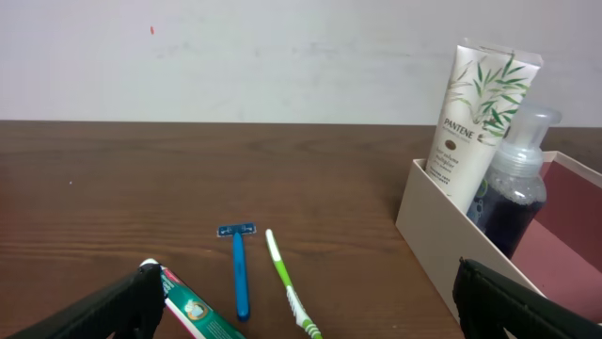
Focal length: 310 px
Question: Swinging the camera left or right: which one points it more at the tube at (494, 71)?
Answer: right

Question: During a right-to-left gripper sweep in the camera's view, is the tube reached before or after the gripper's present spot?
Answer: before

